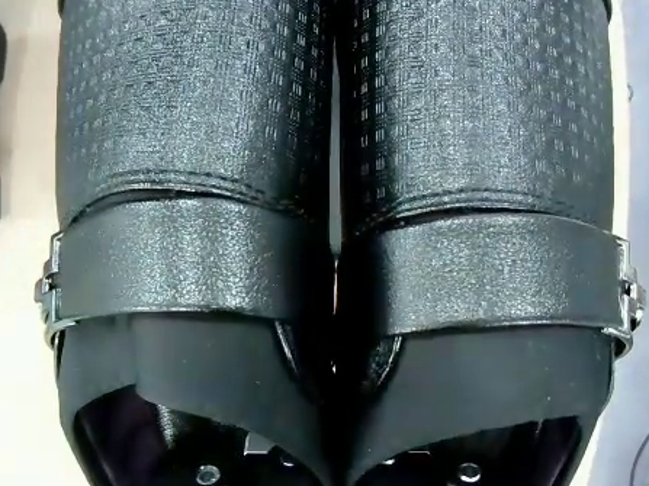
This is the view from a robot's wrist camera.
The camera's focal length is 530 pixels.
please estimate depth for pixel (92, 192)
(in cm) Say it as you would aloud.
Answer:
Eleven centimetres.
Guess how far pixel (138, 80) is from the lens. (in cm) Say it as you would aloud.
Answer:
Eleven centimetres.
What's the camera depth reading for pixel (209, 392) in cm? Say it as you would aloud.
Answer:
Ten centimetres.
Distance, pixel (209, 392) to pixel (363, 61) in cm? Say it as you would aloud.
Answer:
Eight centimetres.
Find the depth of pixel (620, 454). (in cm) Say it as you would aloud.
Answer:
One hundred twenty-four centimetres.
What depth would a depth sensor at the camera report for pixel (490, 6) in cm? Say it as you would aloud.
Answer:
Eleven centimetres.
